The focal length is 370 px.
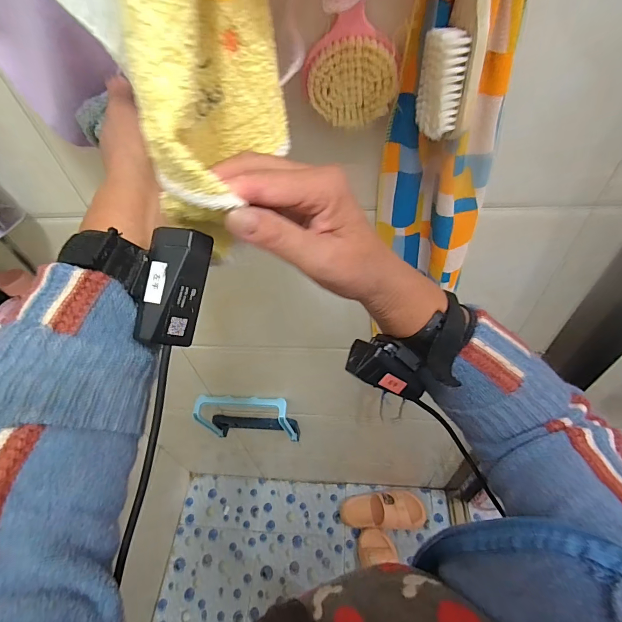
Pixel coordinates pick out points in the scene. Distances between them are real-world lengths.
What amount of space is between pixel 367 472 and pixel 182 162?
1380 mm

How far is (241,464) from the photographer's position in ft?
4.82

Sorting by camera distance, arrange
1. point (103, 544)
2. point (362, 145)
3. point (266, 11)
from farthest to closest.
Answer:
point (362, 145)
point (266, 11)
point (103, 544)

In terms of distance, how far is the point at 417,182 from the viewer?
37.7 cm

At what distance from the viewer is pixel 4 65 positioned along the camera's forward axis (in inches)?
12.10

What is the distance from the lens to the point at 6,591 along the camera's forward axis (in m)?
0.16

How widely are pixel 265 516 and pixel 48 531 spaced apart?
1.31 m

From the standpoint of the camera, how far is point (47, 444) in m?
0.18

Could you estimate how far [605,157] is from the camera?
35.9cm

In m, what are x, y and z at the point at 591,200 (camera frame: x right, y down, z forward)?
(0.302, -0.119, 0.395)

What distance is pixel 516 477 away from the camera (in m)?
0.29

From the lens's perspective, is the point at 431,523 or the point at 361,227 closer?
the point at 361,227

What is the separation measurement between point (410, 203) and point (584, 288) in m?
0.29

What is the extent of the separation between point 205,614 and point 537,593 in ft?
4.40

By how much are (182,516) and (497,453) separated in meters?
1.34

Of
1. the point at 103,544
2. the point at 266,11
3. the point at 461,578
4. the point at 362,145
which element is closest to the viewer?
the point at 103,544

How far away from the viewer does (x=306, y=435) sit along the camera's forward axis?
54.48 inches

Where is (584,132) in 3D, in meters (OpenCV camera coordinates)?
(0.255, -0.166, 0.343)

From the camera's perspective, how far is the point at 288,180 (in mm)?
214

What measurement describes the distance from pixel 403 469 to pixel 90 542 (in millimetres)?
1330

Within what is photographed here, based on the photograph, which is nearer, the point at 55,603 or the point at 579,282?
the point at 55,603

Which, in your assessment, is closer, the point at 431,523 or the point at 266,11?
the point at 266,11

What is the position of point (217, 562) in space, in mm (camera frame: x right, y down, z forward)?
(-317, 849, 1243)
